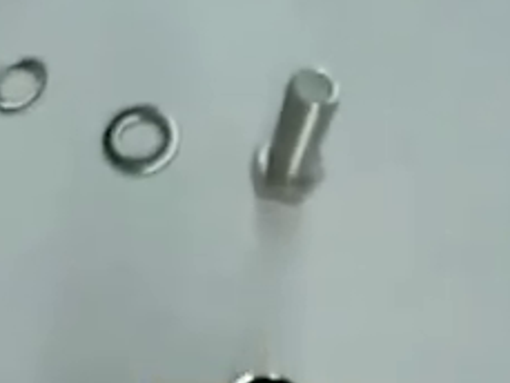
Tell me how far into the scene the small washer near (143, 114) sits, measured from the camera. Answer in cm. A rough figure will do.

23 cm

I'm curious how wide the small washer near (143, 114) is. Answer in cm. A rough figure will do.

4 cm

